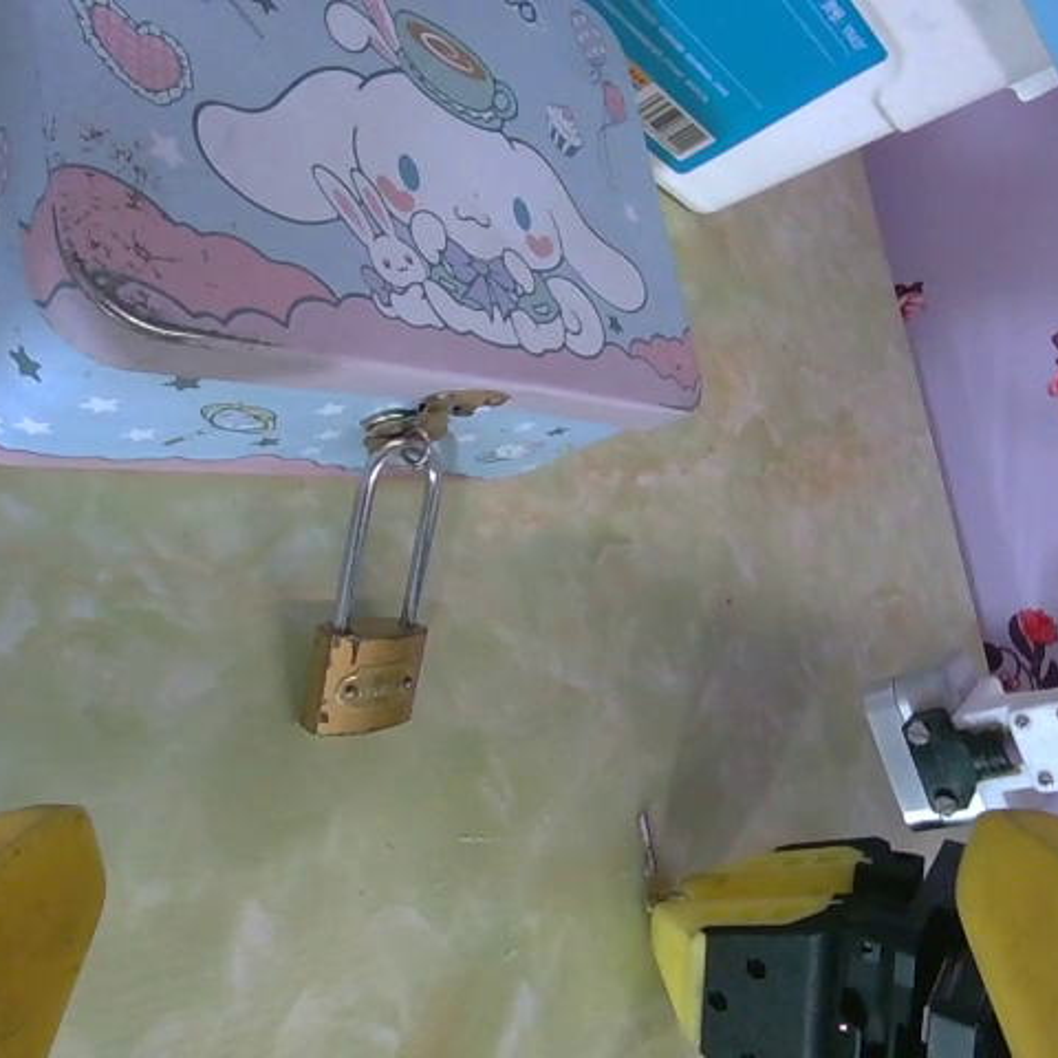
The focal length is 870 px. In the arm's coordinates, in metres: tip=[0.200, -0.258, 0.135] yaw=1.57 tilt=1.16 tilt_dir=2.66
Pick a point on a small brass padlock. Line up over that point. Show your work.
Small brass padlock: pixel (364, 682)
Going straight down, the gripper lands at: (82, 848)
Gap right in the picture ≈ 0.050 m
Gap up in the picture ≈ 0.042 m
Picture right, in the arm's axes = (cos(yaw), sin(yaw)) = (cos(1.57), sin(1.57)) = (0.001, 1.000)
Picture up, in the arm's axes = (-sin(yaw), cos(yaw)) = (-1.000, 0.001)
Move = gap right × picture right + gap up × picture up = 0.050 × (0.001, 1.000) + 0.042 × (-1.000, 0.001) = (-0.042, 0.050) m
New position = tip + move = (0.200, -0.258) + (-0.042, 0.050) = (0.158, -0.208) m
Length of the move = √((-0.042)² + 0.050²) = 0.065 m
Already lined up (within 0.02 m)? 0.065 ≥ 0.02, so no
